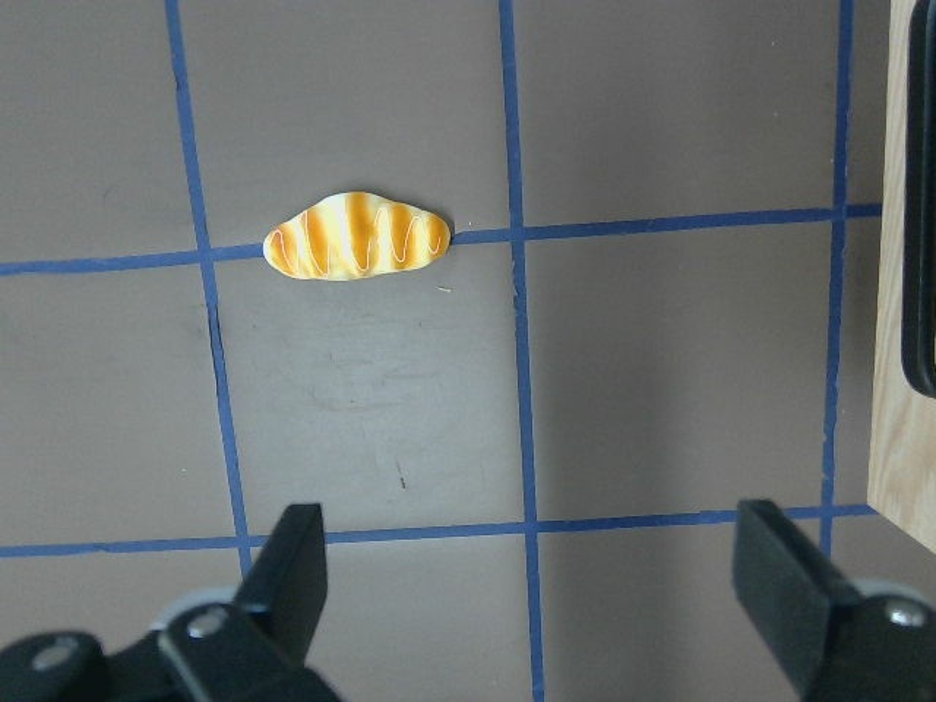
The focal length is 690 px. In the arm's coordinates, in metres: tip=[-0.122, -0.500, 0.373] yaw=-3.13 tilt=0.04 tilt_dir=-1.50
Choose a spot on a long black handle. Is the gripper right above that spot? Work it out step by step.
Long black handle: at (914, 369)
Where the gripper would land: (507, 318)
Gap right in the picture ~ 0.221 m
Gap up in the picture ~ -0.013 m
Picture right, in the arm's axes = (cos(yaw), sin(yaw)) = (cos(-3.13), sin(-3.13)) = (-1.000, -0.012)
Picture up, in the arm's axes = (-sin(yaw), cos(yaw)) = (0.012, -1.000)
Move = gap right * picture right + gap up * picture up = 0.221 * (-1.000, -0.012) + (-0.013) * (0.012, -1.000) = (-0.221, 0.010) m
New position = tip + move = (-0.122, -0.500) + (-0.221, 0.010) = (-0.343, -0.490) m
Length of the move = sqrt((-0.221)**2 + 0.010**2) = 0.221 m
Lined up (within 0.02 m)? 0.221 >= 0.02, so no
